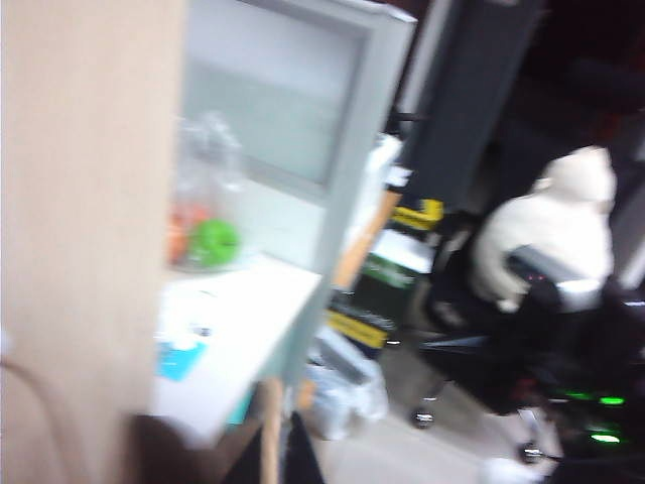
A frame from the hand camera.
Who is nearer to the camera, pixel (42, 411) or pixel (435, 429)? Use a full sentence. Of pixel (42, 411) and pixel (435, 429), the camera is closer to pixel (42, 411).
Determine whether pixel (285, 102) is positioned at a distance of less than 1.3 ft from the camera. no
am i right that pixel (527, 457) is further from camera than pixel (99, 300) yes
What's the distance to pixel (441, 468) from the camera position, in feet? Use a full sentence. Pixel (441, 468) sits 4.7 ft from the camera.
